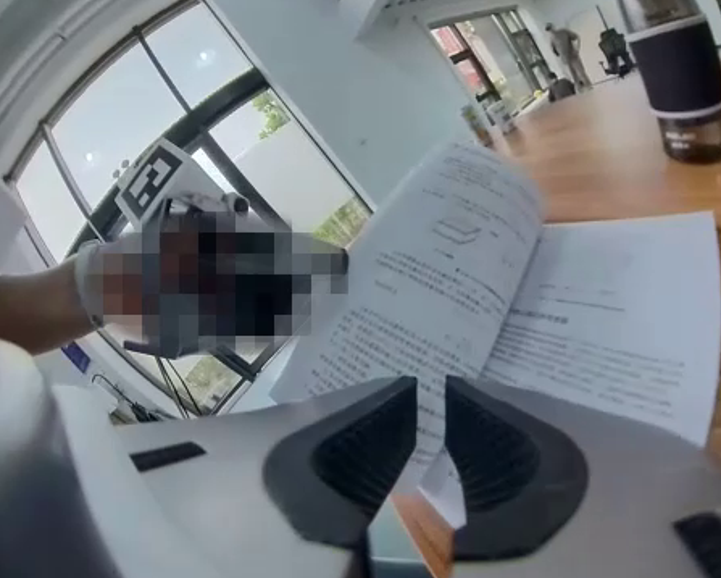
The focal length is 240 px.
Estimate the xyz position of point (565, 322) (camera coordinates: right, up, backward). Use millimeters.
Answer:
(137, -27, -128)

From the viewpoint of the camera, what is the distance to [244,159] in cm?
262.1

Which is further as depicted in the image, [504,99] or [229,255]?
[504,99]

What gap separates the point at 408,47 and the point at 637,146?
12.584ft

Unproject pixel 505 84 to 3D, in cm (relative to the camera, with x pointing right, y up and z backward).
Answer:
(261.4, 401.2, -317.9)

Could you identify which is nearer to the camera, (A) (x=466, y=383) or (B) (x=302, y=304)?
(A) (x=466, y=383)

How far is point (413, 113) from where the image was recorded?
2.644 m

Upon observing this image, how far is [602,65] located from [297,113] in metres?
5.317

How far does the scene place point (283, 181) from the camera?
2.803 meters

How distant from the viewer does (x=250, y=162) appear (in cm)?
265.1

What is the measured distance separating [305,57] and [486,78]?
3.240 m

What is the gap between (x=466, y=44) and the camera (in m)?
2.775

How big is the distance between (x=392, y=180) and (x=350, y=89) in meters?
1.238

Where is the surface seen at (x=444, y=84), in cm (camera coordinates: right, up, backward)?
(104.3, 292.7, -262.5)

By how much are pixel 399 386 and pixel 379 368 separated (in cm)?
6.2

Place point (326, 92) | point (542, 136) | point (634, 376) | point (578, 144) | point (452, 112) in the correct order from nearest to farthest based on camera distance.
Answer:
1. point (634, 376)
2. point (578, 144)
3. point (542, 136)
4. point (326, 92)
5. point (452, 112)

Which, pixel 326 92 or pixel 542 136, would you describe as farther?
pixel 326 92

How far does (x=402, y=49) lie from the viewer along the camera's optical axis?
2369mm

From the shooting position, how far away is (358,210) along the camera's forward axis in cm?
313.9

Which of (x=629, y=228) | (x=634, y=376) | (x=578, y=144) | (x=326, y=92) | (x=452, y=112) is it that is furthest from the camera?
(x=452, y=112)

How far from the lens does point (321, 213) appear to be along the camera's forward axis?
118.87 inches

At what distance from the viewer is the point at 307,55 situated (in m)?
2.182

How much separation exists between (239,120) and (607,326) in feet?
11.532
